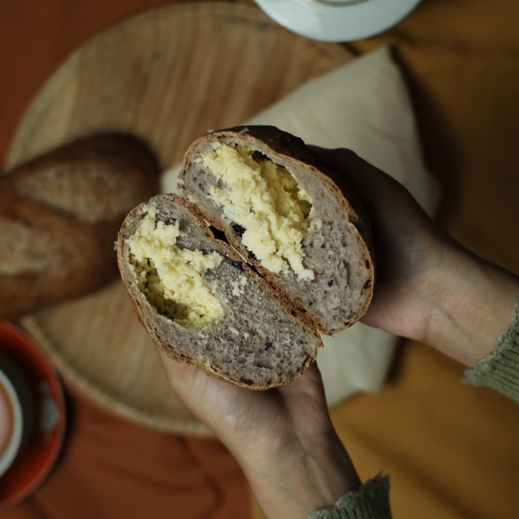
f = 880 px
size winner the yellow cheese filling at (263, 206) or the sourdough bread half at (285, 219): the sourdough bread half
the yellow cheese filling at (263, 206) est. width: 37 mm
Euclidean the sourdough bread half at (285, 219)–the yellow cheese filling at (263, 206): 13 mm
